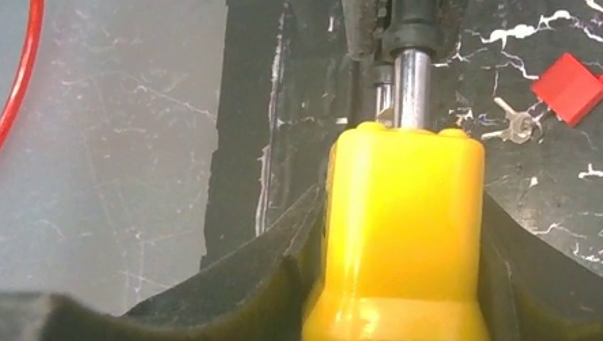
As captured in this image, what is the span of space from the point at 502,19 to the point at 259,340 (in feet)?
1.12

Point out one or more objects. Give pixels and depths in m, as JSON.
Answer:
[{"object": "shackle", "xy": [413, 79], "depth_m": 0.096}]

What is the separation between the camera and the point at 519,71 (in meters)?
0.35

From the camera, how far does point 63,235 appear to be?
572 mm

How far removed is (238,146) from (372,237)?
391 mm

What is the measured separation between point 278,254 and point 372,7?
0.154 feet

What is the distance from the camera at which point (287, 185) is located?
1.448 feet

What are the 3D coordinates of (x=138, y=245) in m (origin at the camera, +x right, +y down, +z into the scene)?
(-0.130, 0.060, 0.517)

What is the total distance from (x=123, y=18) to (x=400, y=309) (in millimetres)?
547

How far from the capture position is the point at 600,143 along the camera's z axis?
0.32 metres

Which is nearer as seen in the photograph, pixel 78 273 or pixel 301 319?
pixel 301 319

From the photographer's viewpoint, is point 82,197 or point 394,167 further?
point 82,197

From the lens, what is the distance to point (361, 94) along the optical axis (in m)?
0.42

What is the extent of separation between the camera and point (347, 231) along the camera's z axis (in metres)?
0.09

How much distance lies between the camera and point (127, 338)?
4.6 cm

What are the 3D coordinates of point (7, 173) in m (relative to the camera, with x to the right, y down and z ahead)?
(-0.282, 0.000, 0.632)

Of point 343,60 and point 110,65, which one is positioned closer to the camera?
point 343,60

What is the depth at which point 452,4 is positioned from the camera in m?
0.10
